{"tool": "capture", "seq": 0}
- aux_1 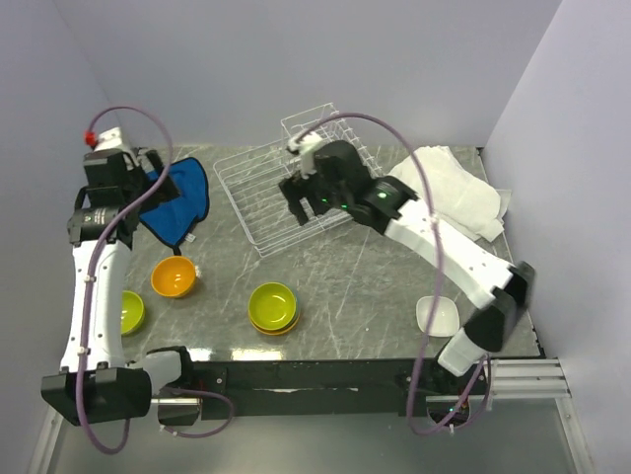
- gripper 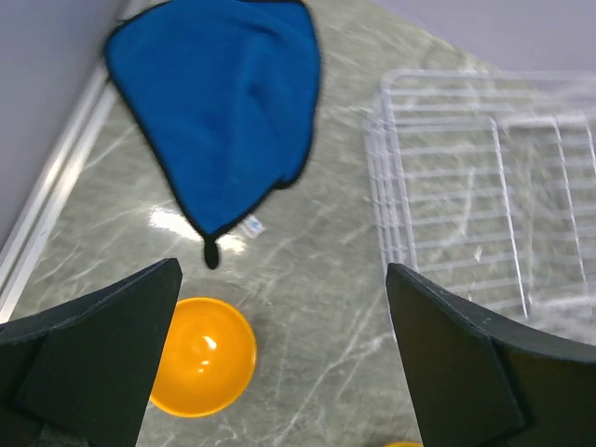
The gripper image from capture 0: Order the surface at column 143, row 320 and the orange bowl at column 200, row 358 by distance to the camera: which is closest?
surface at column 143, row 320
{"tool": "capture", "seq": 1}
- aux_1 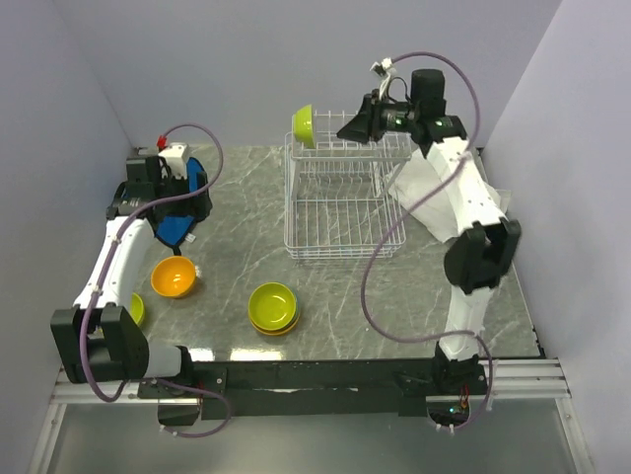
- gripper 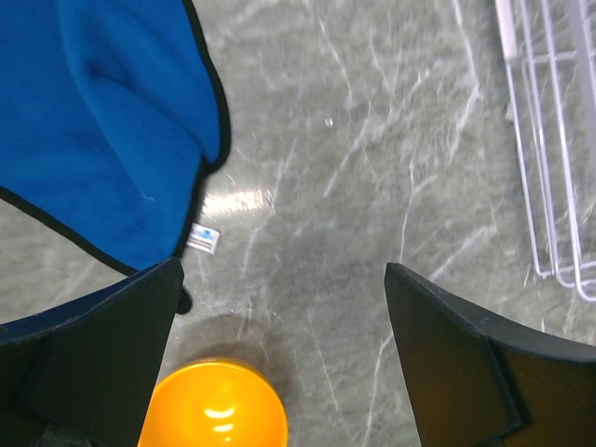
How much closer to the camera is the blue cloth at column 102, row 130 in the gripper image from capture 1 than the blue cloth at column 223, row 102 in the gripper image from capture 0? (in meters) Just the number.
0.16
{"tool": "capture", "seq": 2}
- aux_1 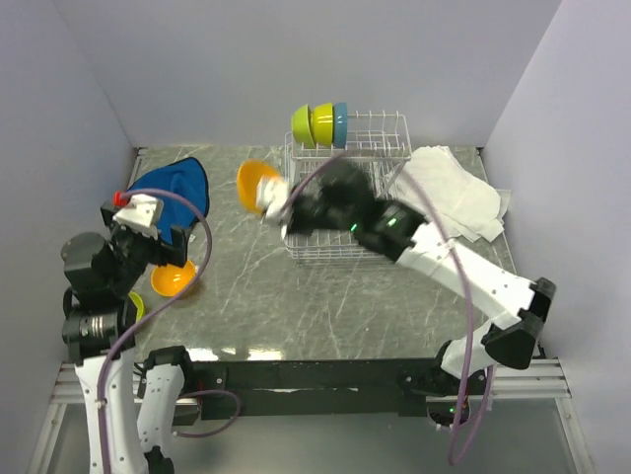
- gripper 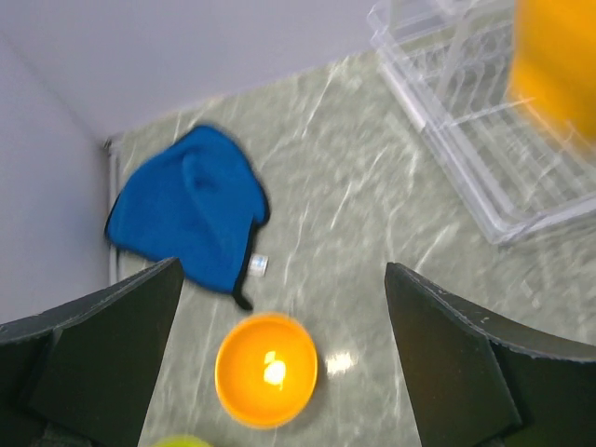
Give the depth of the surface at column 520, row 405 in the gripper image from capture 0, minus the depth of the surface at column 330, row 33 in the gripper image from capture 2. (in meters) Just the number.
-0.58
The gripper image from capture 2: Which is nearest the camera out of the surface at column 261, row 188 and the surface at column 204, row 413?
surface at column 204, row 413
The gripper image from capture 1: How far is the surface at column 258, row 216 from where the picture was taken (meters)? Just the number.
0.33
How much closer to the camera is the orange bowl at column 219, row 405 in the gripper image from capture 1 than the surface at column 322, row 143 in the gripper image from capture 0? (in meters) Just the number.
0.16
